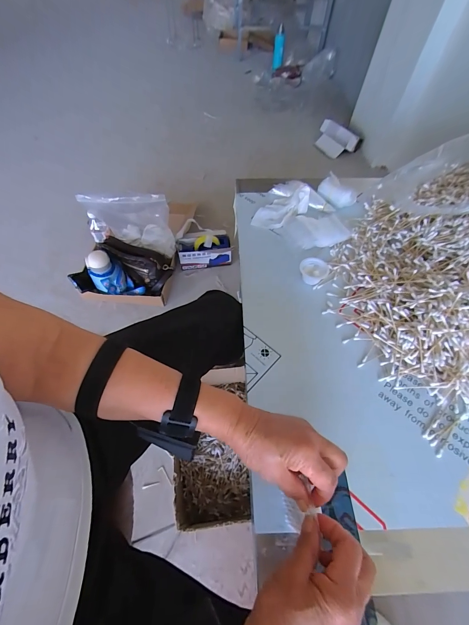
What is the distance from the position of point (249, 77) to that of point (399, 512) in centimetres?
284.9

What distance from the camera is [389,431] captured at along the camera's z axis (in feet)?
1.309

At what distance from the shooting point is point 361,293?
515 mm

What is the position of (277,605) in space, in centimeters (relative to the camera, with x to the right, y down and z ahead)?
(3.4, 23.2, 22.1)

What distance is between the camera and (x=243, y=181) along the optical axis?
0.738 metres

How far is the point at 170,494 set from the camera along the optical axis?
74.4cm

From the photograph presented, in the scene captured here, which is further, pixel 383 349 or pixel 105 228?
pixel 105 228

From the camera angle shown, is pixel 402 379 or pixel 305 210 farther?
pixel 305 210

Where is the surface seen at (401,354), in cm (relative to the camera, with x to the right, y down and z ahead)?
(26.8, 6.8, 44.6)

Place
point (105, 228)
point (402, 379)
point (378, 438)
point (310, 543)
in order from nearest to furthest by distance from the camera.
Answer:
point (310, 543), point (378, 438), point (402, 379), point (105, 228)

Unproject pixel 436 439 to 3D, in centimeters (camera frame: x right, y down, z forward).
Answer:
(28.4, 17.9, 39.2)

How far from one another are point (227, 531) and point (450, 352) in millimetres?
661

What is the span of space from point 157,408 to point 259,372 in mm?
209

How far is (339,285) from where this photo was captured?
53.7cm

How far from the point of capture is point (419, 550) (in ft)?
1.079

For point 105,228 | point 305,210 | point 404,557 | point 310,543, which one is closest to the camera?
point 310,543

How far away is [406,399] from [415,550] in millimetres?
183

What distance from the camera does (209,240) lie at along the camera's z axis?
108.0 cm

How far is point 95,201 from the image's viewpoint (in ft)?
2.900

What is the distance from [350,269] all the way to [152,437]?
1.501ft

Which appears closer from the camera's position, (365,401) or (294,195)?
(365,401)

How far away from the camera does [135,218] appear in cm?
101.0

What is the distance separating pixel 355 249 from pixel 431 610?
830 mm
